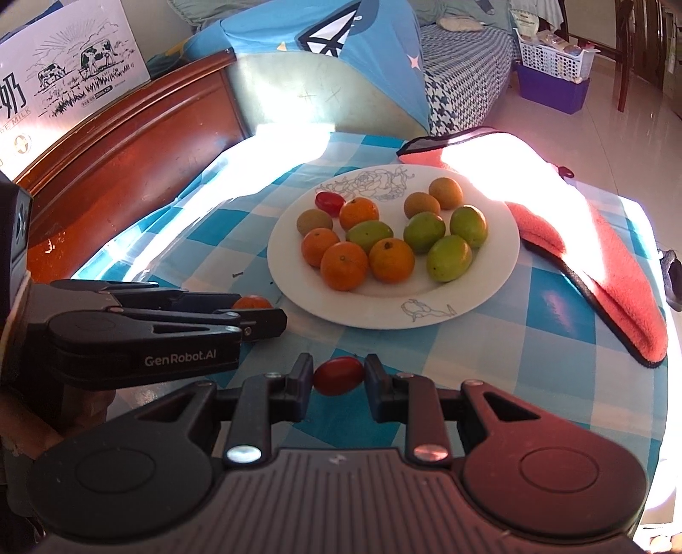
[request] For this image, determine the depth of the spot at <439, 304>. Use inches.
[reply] 7.4 inches
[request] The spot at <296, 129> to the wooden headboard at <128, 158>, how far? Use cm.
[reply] 26.4 centimeters
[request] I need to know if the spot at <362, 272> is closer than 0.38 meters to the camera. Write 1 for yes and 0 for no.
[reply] 1
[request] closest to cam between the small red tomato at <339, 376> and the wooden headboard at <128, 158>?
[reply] the small red tomato
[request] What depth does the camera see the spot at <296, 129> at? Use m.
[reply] 0.464 meters
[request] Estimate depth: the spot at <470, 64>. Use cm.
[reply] 61.7 centimeters
